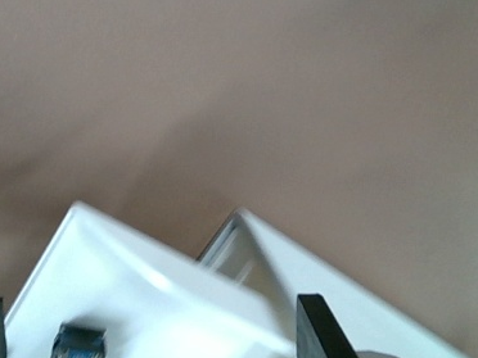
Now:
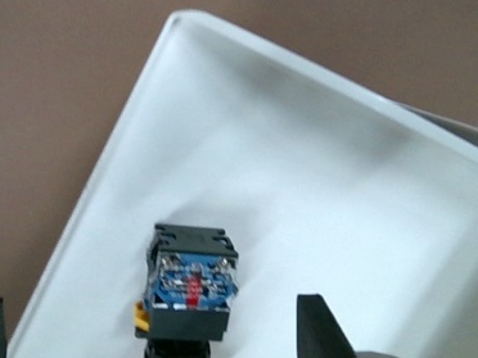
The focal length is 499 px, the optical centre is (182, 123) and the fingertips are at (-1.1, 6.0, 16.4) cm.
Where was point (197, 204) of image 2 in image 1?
[90, 313]
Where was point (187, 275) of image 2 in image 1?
out of view
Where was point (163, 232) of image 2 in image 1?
[66, 329]
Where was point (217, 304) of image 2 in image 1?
out of view
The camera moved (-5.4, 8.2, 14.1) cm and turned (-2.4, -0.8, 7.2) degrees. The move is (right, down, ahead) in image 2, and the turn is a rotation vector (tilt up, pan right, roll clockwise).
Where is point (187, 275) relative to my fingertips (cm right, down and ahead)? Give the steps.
In image 1: out of view, so can't triangulate
Estimated depth ~ 19.9 cm
Right of the camera = (x - centre x) * depth / focal length = (187 - 182) * 19.9 / 499 = 0.2 cm
Down from the camera = (y - centre y) * depth / focal length = (275 - 123) * 19.9 / 499 = 6.1 cm
Offset = (right, down, depth) - fingertips = (0.2, 6.1, 19.9) - (-1.1, 6.0, 16.4) = (1.3, 0.1, 3.5) cm
Would the fingertips close on that exact spot? no
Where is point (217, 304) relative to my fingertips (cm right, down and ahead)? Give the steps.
In image 1: out of view, so can't triangulate
Estimated depth ~ 20.0 cm
Right of the camera = (x - centre x) * depth / focal length = (217 - 182) * 20.0 / 499 = 1.4 cm
Down from the camera = (y - centre y) * depth / focal length = (304 - 123) * 20.0 / 499 = 7.3 cm
Offset = (right, down, depth) - fingertips = (1.4, 7.3, 20.0) - (-1.1, 6.0, 16.4) = (2.5, 1.3, 3.6) cm
Would the fingertips close on that exact spot? no
